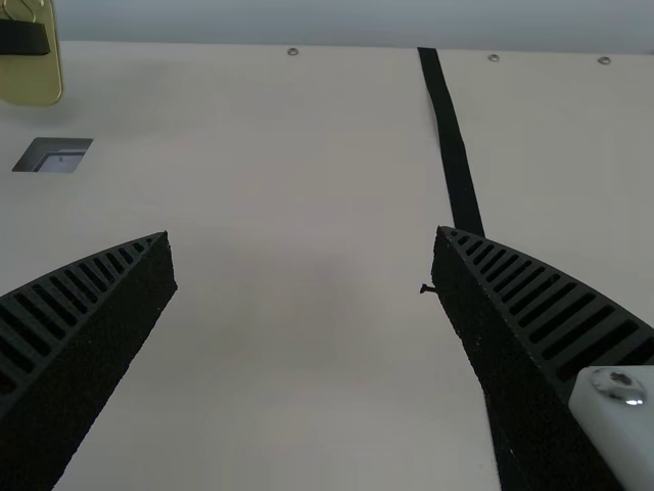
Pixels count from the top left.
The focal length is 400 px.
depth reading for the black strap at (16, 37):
30.8 centimeters
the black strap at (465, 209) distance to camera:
35.9 centimeters
